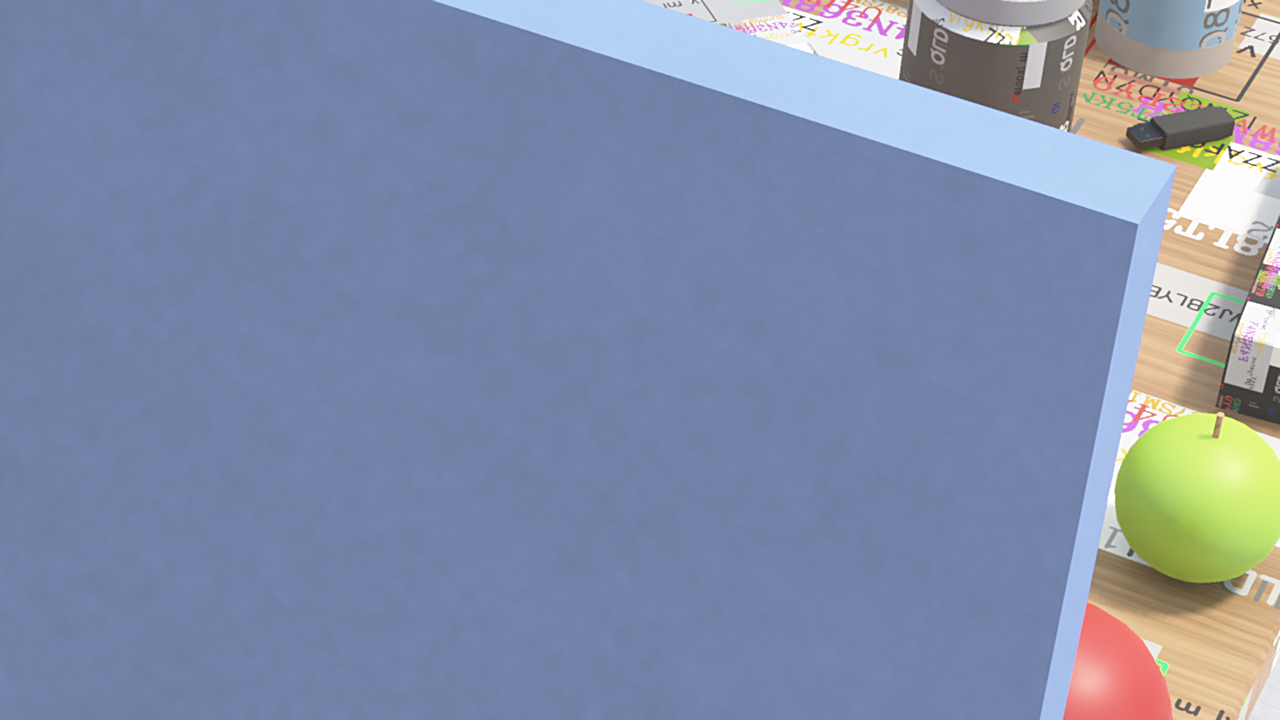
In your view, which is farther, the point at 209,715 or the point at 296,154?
the point at 209,715

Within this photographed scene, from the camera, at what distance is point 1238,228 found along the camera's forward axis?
120.5cm

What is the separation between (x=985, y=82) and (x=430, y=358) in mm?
637

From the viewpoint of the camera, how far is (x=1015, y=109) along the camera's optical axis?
1.169 m

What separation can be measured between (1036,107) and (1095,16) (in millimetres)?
182

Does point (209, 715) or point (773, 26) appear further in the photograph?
point (773, 26)

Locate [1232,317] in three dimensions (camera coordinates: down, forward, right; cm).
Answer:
(-1.7, 115.5, 24.0)

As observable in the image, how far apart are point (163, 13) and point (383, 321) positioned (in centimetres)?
7.3

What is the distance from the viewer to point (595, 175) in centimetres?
51.6

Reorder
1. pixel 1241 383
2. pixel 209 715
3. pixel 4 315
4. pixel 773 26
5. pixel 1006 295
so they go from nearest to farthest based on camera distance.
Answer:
pixel 1006 295
pixel 4 315
pixel 209 715
pixel 1241 383
pixel 773 26

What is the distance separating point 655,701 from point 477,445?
0.217ft

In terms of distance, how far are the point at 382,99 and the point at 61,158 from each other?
86 mm

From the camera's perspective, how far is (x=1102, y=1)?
1.308 metres

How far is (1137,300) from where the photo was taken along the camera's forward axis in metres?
0.490

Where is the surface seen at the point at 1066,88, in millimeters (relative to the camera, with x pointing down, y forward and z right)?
(-112, 1178, 176)

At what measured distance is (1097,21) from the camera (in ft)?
4.324

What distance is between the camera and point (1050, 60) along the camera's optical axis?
1.160 metres

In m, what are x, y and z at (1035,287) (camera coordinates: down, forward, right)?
(-0.012, 0.485, 0.067)

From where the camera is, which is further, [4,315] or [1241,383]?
[1241,383]

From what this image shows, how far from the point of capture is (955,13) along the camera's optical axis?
115.6 cm

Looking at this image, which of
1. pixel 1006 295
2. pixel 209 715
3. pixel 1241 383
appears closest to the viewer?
pixel 1006 295

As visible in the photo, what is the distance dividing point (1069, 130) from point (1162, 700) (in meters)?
0.372

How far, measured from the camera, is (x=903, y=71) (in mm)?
1195
